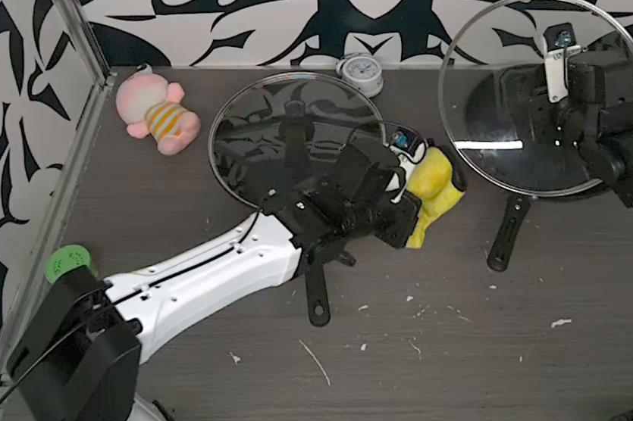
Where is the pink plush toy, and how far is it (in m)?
(152, 106), 1.080 m
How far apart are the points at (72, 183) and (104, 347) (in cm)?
75.5
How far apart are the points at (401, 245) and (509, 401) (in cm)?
30.3
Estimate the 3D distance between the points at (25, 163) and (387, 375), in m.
0.711
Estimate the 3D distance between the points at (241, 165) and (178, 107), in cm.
18.4
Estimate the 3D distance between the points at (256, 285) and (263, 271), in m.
0.018
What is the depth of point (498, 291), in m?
0.922
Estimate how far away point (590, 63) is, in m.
0.605
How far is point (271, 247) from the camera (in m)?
0.545
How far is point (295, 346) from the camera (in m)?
0.867
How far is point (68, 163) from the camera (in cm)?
113.8
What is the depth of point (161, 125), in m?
1.060
